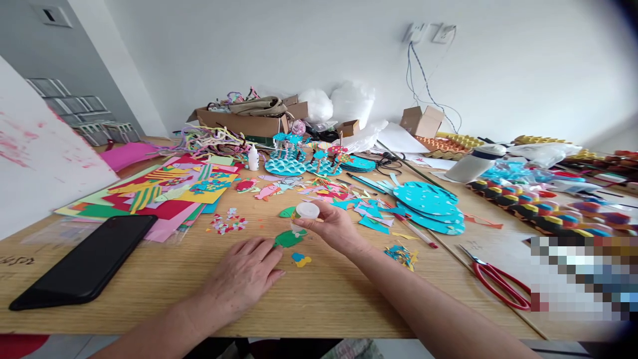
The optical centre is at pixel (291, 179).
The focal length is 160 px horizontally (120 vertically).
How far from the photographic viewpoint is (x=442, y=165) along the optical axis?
0.758 m

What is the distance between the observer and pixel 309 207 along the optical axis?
9.16 inches

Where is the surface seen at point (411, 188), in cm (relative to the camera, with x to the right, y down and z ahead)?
(37.8, 3.9, 49.1)

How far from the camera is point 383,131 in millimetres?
1062

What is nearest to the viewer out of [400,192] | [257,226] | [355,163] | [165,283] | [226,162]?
[165,283]

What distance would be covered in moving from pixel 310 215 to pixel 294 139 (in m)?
0.488

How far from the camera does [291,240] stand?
0.292 metres

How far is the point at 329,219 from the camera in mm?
232

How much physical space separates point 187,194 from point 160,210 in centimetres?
6.3

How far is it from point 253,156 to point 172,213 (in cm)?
28.1

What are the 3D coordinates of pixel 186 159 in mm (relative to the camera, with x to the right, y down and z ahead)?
(-333, -83, 497)

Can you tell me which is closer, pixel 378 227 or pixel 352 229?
pixel 352 229

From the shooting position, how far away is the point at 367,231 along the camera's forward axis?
33.1cm

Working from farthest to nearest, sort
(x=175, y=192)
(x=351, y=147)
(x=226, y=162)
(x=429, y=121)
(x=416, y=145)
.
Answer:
(x=429, y=121)
(x=416, y=145)
(x=351, y=147)
(x=226, y=162)
(x=175, y=192)

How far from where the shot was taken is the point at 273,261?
227mm

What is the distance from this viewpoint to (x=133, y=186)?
382 mm

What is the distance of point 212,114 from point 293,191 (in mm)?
492

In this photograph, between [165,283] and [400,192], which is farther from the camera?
[400,192]

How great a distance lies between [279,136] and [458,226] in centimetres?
62.8

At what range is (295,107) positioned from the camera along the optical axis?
82.1 centimetres

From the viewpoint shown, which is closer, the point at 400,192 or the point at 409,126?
the point at 400,192

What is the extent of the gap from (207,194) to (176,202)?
63mm

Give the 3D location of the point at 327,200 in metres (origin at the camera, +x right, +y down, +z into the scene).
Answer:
(0.098, 0.076, 0.417)
